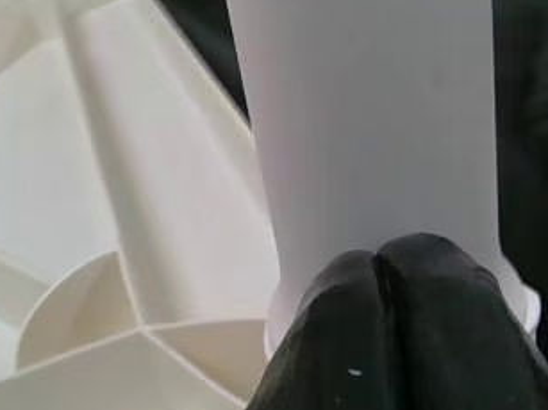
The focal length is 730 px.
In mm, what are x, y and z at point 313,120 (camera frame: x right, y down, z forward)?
(5, -11, 96)

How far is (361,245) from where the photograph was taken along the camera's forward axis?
0.334 feet

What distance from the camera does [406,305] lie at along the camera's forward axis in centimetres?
7.1

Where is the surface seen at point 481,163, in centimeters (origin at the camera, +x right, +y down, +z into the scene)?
(3.1, -0.6, 10.3)

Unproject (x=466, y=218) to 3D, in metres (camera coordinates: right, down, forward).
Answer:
(0.029, 0.002, 0.106)

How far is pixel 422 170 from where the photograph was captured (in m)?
0.099

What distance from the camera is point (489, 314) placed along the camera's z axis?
6.6cm

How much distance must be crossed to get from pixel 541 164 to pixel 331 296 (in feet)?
0.576

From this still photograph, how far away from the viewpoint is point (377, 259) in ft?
0.290

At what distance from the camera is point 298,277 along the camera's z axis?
113 mm

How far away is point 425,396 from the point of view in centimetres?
6.1

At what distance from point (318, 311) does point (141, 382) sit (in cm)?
8.1

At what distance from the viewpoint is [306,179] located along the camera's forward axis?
100 millimetres

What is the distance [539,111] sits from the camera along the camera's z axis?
0.852 ft
